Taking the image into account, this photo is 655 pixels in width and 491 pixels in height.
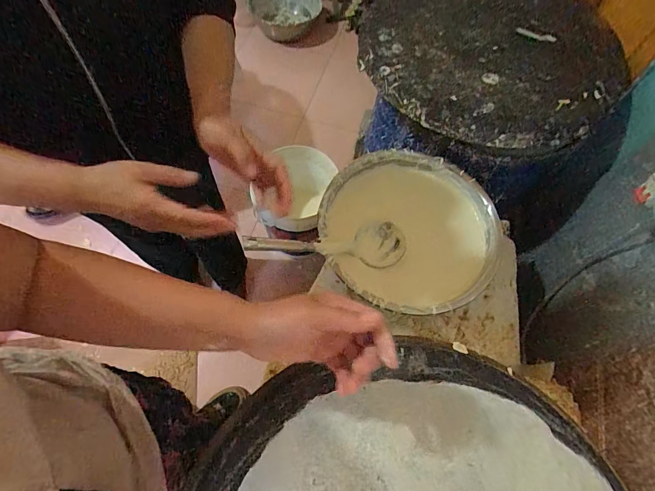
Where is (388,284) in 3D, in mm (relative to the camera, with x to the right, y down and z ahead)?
(128, 83, 762)

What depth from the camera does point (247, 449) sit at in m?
0.424

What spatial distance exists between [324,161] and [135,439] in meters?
1.026

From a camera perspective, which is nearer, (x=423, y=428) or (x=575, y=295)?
(x=423, y=428)

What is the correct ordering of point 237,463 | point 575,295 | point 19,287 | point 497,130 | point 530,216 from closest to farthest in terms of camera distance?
point 19,287 < point 237,463 < point 497,130 < point 575,295 < point 530,216

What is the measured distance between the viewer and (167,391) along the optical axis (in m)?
0.874

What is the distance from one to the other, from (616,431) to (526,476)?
14.19 inches

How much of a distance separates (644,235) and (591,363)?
0.279 meters

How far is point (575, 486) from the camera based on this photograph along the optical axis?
1.383 ft

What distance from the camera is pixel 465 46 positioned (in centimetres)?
85.0

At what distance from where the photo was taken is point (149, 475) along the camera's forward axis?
0.502m

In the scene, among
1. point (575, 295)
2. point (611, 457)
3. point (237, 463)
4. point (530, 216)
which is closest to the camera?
point (237, 463)

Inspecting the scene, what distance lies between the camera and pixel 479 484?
41.3 cm

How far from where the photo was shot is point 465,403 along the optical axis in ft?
1.497

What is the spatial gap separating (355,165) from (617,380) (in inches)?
26.10

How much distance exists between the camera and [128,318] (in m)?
0.326

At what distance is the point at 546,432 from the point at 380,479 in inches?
8.62

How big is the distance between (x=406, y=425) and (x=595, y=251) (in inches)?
27.07

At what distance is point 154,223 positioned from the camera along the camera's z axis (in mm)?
383

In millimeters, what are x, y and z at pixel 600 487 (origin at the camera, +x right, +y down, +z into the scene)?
(323, 287, 425)

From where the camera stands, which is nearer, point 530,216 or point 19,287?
point 19,287

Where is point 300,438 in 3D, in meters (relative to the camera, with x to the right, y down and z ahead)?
(-0.032, 0.231, 0.429)
